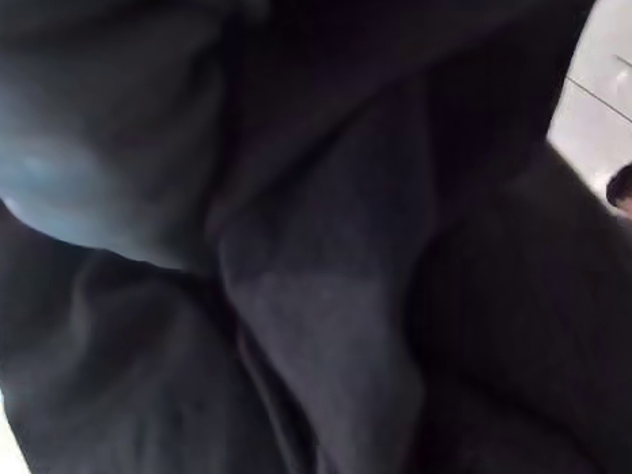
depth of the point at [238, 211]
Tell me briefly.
Somewhere near 0.083 m.
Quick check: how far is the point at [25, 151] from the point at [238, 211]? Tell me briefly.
That's roughly 0.037 m.
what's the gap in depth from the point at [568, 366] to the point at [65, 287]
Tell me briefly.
The point at [65, 287] sits 0.023 m further back.
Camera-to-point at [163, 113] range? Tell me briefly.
Roughly 0.070 m.
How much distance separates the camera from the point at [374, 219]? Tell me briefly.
Its depth is about 0.076 m.
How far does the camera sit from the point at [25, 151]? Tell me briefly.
About 0.070 m from the camera.
